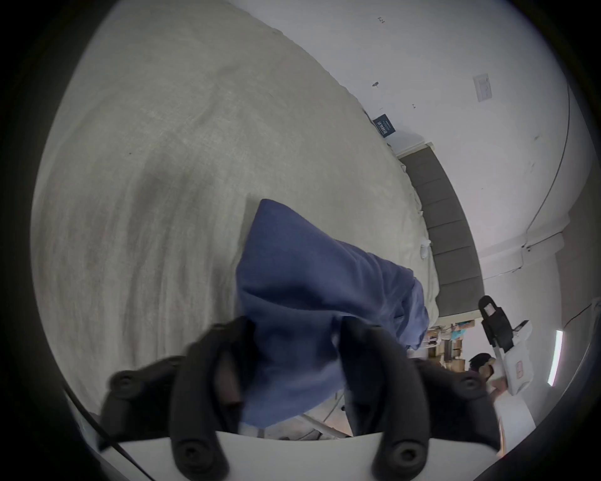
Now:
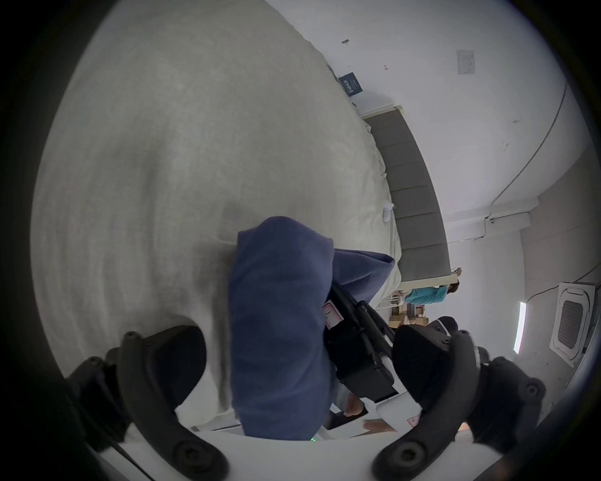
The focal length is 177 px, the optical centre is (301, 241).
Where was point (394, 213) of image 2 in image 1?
[431, 249]
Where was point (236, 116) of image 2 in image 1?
[312, 169]
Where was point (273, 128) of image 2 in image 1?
[335, 178]
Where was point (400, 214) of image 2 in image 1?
[437, 250]
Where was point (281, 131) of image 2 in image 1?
[340, 180]
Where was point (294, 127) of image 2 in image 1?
[347, 176]
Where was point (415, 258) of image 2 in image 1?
[452, 292]
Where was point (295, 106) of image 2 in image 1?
[346, 158]
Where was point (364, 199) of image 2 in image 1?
[403, 236]
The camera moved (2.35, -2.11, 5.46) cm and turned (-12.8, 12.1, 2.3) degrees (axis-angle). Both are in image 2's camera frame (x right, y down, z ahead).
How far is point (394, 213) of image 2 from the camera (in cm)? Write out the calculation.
In image 1: (431, 249)
Lens distortion: too large to triangulate
Depth by eye ≈ 85.5 cm
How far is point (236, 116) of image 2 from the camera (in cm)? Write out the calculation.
In image 1: (312, 169)
Lens distortion: too large to triangulate
Depth by eye ≈ 11.9 cm
